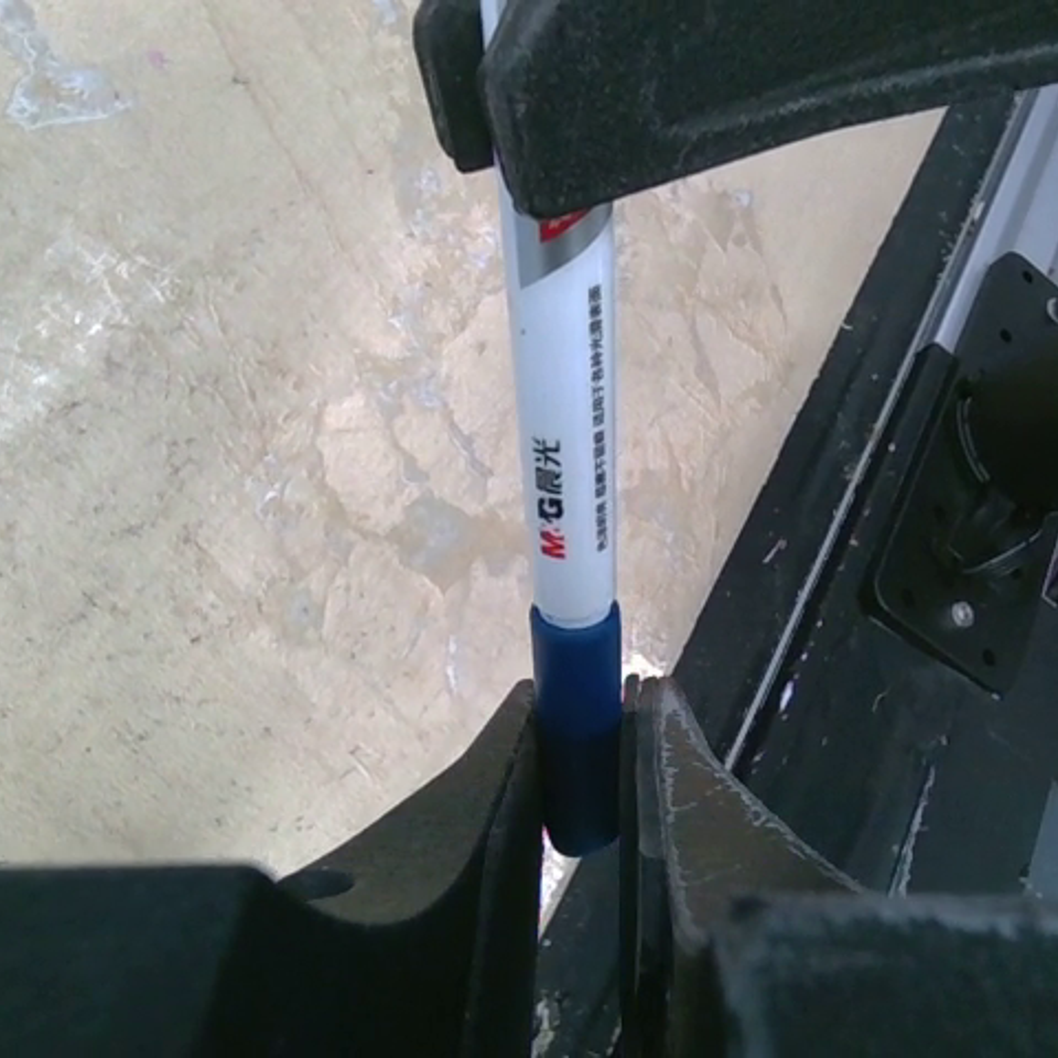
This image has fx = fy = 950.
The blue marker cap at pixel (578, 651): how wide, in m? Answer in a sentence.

The estimated width of the blue marker cap at pixel (578, 651) is 0.011 m.

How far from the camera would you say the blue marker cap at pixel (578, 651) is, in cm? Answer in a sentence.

In this image, the depth of the blue marker cap at pixel (578, 651) is roughly 11.5 cm.

